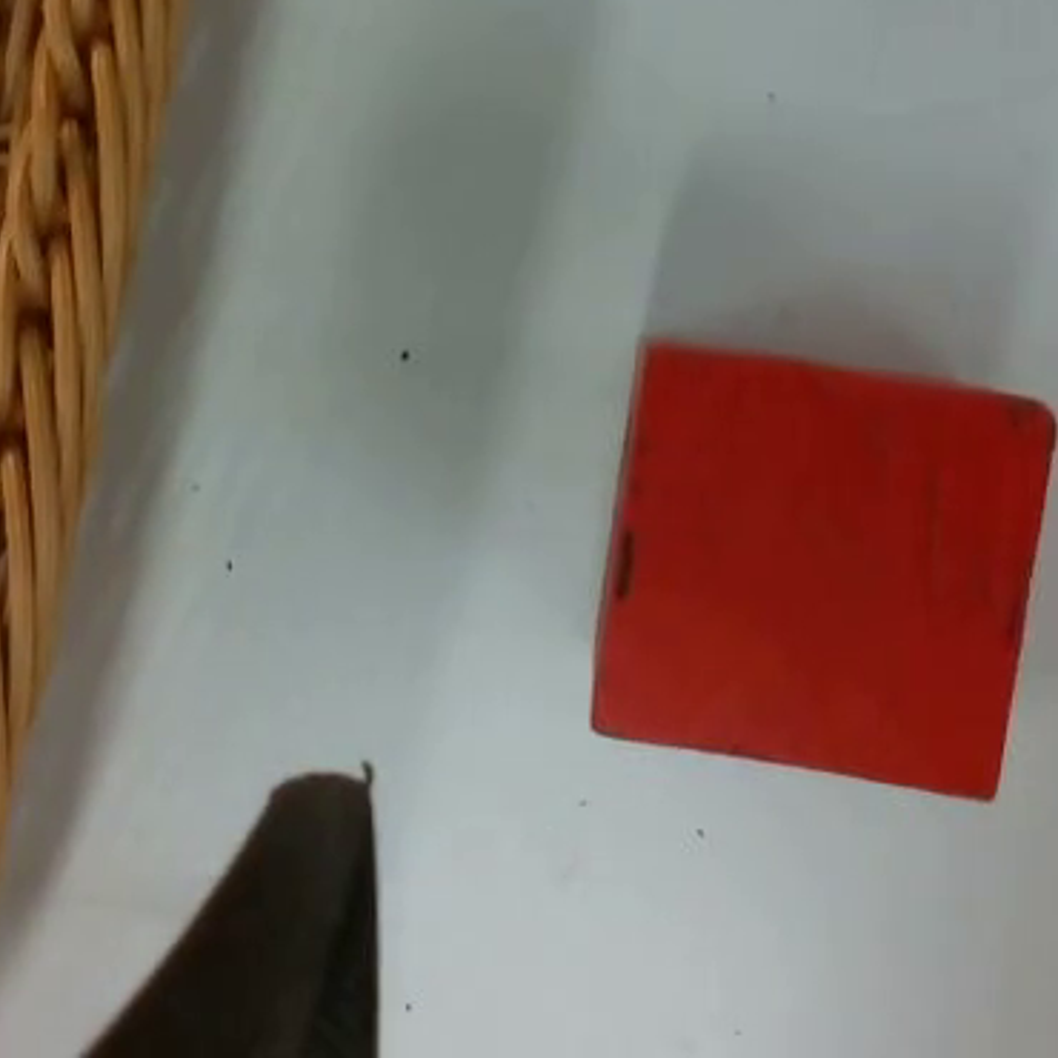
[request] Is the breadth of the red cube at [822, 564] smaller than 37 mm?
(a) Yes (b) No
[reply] b
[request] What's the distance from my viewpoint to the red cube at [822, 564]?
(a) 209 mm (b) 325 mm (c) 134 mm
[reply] a
